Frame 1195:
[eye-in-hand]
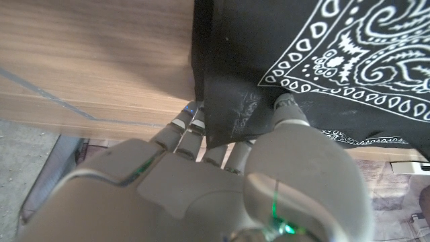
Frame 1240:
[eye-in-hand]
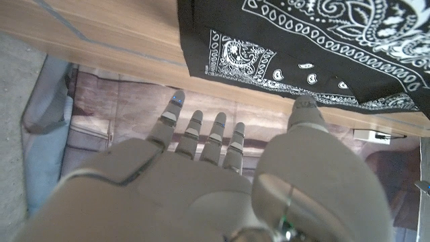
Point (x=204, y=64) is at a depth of 31.4 cm.
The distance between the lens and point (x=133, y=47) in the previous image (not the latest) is 11.6 cm.
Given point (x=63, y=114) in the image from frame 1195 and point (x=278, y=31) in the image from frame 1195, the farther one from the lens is point (x=63, y=114) in the image from frame 1195.
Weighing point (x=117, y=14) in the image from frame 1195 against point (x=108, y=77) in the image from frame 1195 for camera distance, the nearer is point (x=117, y=14) in the image from frame 1195.
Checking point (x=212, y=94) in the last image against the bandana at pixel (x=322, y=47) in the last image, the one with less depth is the bandana at pixel (x=322, y=47) in the last image.
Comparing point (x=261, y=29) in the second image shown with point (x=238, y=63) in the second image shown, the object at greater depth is point (x=238, y=63) in the second image shown.
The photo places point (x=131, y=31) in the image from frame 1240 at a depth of 24.2 cm.
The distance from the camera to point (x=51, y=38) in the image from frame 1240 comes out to 33.7 cm.
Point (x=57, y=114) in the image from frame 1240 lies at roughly 48.5 cm from the camera.
